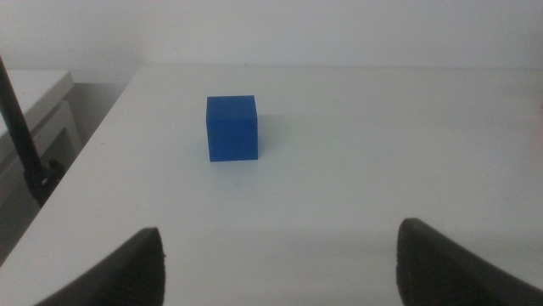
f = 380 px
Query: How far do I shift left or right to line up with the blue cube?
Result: Left: 0.043 m
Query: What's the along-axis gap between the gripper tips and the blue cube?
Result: Approx. 0.261 m
